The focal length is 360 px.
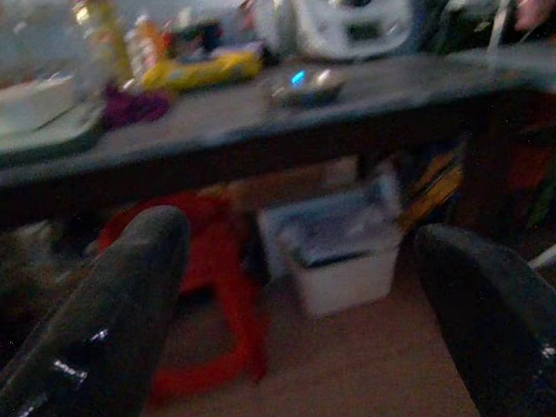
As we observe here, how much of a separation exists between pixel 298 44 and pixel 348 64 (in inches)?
5.63

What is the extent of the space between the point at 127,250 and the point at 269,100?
1.770ft

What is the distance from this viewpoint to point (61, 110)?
566 mm

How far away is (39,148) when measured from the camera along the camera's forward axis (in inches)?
16.89

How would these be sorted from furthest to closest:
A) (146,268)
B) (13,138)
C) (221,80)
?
(221,80) → (13,138) → (146,268)

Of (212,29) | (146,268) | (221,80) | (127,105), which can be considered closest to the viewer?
(146,268)

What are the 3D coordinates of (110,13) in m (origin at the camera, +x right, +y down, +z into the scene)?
(-0.415, -0.465, 0.816)

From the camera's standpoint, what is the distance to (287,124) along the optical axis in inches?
19.17

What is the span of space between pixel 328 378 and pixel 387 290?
0.34 metres

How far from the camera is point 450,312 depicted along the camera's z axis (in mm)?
84

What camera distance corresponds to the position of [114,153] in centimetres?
44.3

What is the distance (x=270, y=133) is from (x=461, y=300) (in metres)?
0.43

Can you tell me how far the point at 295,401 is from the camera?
2.774 ft

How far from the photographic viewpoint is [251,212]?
1.02m

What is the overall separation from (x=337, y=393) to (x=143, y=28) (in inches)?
38.19

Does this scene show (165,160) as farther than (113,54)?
No

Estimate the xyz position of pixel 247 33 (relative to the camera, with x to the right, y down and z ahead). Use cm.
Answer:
(-10.7, -49.1, 97.0)

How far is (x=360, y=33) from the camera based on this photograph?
2.796 ft

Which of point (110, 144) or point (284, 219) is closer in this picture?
point (110, 144)

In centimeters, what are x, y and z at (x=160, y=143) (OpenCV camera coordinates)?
(-16.4, -8.6, 45.7)

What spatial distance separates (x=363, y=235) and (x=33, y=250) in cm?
85.6

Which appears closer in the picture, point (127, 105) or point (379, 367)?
point (127, 105)

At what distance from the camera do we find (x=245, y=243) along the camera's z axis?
1.06 metres
